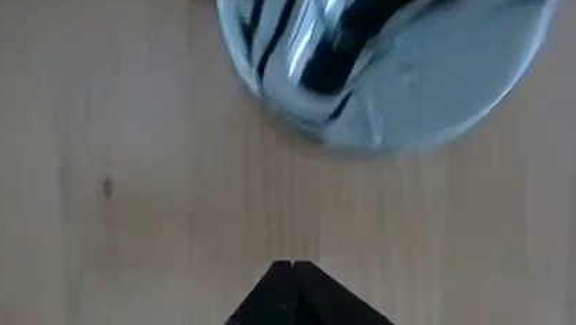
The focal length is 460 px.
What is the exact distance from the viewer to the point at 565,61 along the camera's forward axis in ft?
0.509

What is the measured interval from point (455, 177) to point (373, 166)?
0.089ft

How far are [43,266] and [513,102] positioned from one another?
0.163 m

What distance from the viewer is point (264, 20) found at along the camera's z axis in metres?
0.144

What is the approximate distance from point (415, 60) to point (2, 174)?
13.6 centimetres

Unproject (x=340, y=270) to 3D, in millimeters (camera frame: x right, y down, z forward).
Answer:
(17, 36, 154)

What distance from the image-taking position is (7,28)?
140mm

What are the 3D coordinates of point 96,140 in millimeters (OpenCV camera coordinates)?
(-62, -7, 144)

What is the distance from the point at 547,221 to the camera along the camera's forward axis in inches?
6.21

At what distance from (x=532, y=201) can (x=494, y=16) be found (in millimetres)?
60

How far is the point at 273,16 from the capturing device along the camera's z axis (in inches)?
5.65

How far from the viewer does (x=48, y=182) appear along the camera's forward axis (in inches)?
5.65

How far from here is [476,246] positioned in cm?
15.7

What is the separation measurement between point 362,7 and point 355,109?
3.0cm

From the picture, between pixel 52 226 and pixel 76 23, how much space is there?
0.066m

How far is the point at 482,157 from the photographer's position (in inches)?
6.09

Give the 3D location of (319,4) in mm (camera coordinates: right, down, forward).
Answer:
(9, -47, 142)

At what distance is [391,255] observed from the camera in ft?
0.507
